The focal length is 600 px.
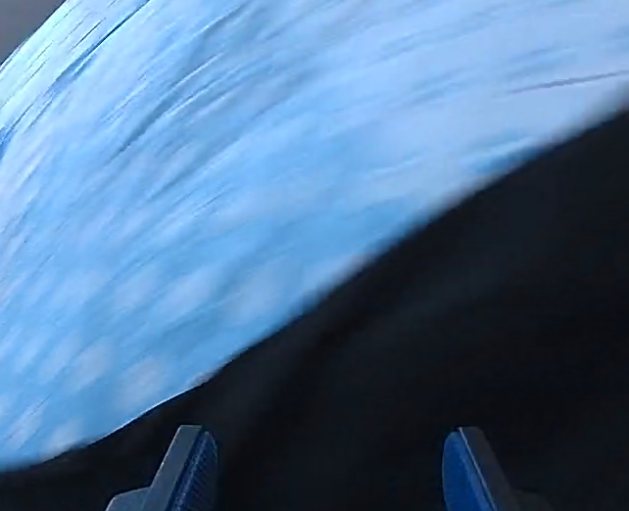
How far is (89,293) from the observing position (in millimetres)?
413

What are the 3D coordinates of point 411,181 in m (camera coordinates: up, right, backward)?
(0.033, 0.043, -0.261)

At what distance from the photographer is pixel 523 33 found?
26.7 centimetres

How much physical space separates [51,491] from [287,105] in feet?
0.939

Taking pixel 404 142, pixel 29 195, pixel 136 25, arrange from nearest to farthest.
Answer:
1. pixel 404 142
2. pixel 29 195
3. pixel 136 25

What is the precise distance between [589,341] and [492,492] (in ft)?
0.304

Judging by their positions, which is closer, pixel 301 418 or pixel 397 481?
pixel 397 481

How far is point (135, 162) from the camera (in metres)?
0.484

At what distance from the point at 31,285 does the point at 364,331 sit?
381mm

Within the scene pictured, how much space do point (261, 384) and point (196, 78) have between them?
0.353 m

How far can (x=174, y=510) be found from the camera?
0.286 ft

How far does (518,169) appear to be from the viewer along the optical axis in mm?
218

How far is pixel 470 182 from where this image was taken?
0.767 ft

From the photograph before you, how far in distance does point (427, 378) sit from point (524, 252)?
0.174ft

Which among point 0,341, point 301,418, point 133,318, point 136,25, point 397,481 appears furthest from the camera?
point 136,25

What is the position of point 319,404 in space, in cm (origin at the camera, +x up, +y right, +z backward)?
(-5.4, 0.2, -21.6)

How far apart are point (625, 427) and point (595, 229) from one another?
6.6cm

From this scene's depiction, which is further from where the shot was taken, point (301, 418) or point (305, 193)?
point (305, 193)

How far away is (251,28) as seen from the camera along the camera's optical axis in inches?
20.08

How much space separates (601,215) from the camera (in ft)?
0.591

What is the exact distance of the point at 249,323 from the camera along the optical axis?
0.293m

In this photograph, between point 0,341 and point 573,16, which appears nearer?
point 573,16

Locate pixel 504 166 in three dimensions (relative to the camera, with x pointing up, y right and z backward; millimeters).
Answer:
(35, 74, -226)
